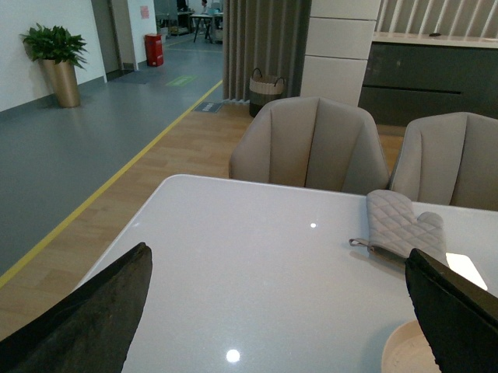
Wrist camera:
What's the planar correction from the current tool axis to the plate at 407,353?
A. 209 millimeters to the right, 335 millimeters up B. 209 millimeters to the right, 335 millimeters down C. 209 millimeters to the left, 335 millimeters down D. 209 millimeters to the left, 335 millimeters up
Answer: B
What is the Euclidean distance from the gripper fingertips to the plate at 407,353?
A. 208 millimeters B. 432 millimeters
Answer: B
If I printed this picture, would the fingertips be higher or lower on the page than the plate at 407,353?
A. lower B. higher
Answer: B
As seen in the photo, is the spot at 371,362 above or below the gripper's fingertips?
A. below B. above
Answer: A
